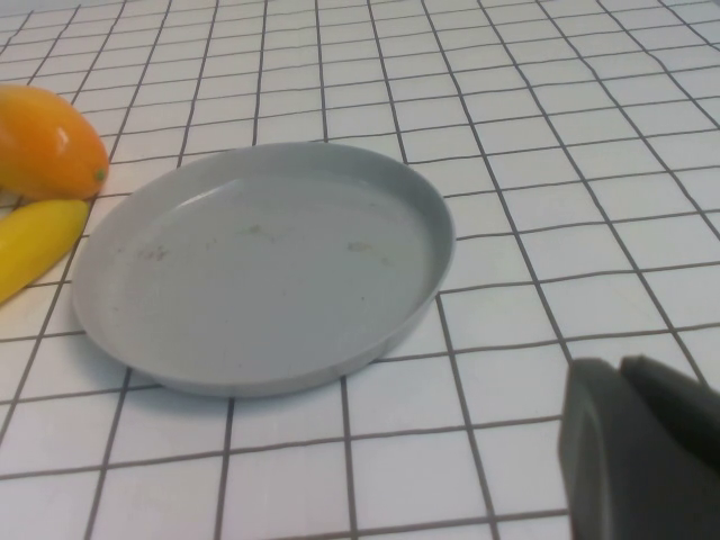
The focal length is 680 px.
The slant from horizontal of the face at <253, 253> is 0°.
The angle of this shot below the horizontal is 41°.
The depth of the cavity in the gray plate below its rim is 1.5 cm.
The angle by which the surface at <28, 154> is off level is 60°.
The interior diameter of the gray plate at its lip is 18.3 cm.
